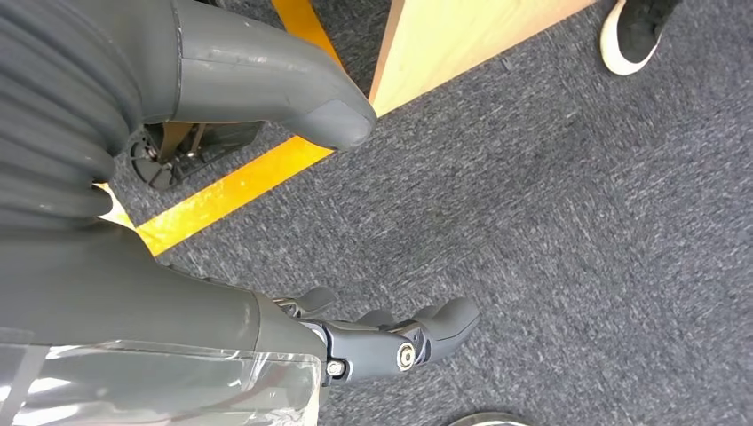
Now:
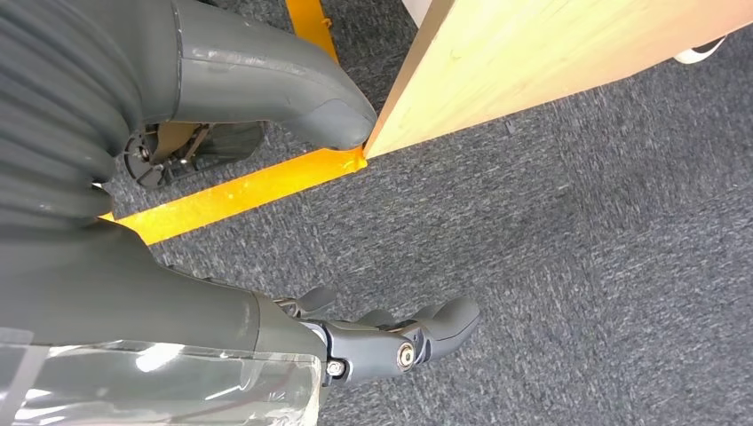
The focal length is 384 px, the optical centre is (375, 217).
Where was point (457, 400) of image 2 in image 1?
[503, 345]
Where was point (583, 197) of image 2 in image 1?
[593, 121]
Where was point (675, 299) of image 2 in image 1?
[704, 207]
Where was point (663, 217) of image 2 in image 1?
[678, 127]
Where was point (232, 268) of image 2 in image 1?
[257, 254]
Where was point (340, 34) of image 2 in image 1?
[320, 1]
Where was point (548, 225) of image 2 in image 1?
[562, 156]
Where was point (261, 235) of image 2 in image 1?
[280, 216]
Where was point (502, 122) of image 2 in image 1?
[498, 60]
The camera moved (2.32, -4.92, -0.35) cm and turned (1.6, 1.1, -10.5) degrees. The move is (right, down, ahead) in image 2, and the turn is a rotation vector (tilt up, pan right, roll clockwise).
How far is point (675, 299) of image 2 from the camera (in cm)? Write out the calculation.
In image 1: (704, 207)
Lens distortion: small
Without the rotation = (704, 207) rotated by (-1.6, -1.1, 10.5) degrees = (687, 276)
Parallax in y = 276 - 299 = -23 px
Pixels from centre = 276 - 217 = 59 px
Depth = (focal length · move down - pixels from centre · move ahead) / parallax = (384 · (-4.92) - 59 · (-0.35)) / (-23) = (-1889.28 - (-20.65)) / (-23) = -1868.63 / (-23) = 81.2 cm
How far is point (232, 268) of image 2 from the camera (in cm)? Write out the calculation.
In image 1: (257, 254)
Lens distortion: small
Without the rotation = (257, 254) rotated by (-1.6, -1.1, 10.5) degrees = (243, 242)
Parallax in y = 242 - 268 = -26 px
Pixels from centre = 242 - 217 = 25 px
Depth = (focal length · move down - pixels from centre · move ahead) / parallax = (384 · (-4.92) - 25 · (-0.35)) / (-26) = (-1889.28 - (-8.75)) / (-26) = -1880.53 / (-26) = 72.3 cm
